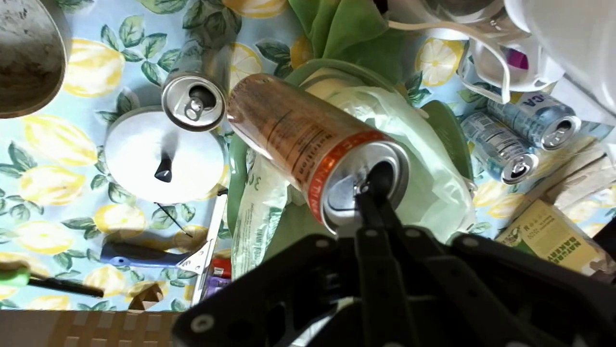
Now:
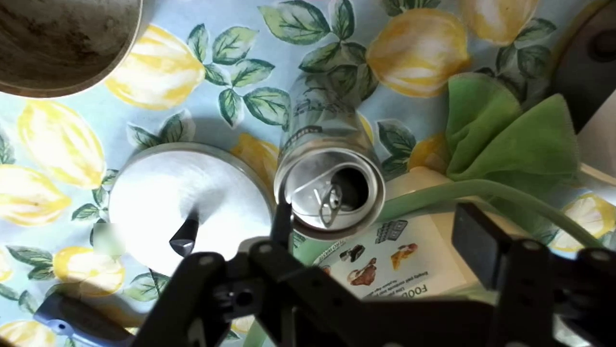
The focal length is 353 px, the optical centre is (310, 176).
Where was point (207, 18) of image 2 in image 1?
[106, 19]
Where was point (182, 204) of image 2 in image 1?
[153, 151]
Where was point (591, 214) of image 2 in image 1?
[443, 51]
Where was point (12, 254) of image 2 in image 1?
[67, 226]
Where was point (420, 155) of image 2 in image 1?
[297, 56]
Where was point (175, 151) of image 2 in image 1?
[131, 117]
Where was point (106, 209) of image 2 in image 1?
[109, 174]
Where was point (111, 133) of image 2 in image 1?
[86, 121]
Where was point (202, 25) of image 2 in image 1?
[105, 25]
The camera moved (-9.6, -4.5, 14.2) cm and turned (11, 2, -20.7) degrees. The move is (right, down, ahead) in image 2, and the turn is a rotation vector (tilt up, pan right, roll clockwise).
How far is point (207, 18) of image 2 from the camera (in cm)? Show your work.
Match in image 1: (106, 19)
Lens distortion: small
With the camera's turn undone = (106, 19) rotated by (-11, -2, 20.7) degrees = (160, 33)
Shift in x = 160 - 207 = -47 px
Pixels from centre = 160 - 310 = -150 px
Depth = (focal length * move right - pixels from centre * move ahead) / shift = (353 * (-9.6) - (-150) * 14.2) / (-47) = (-3388.8 - (-2130)) / (-47) = -1258.8 / (-47) = 26.8 cm
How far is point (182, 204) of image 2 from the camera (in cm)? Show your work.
Match in image 1: (153, 151)
Lens distortion: small
With the camera's turn undone = (153, 151) rotated by (-11, -2, 20.7) degrees = (147, 161)
Shift in y = 161 - 204 = -43 px
Pixels from centre = 161 - 176 = -15 px
Depth = (focal length * move down - pixels from centre * move ahead) / shift = (353 * (-4.5) - (-15) * 14.2) / (-43) = (-1588.5 - (-213)) / (-43) = -1375.5 / (-43) = 32.0 cm
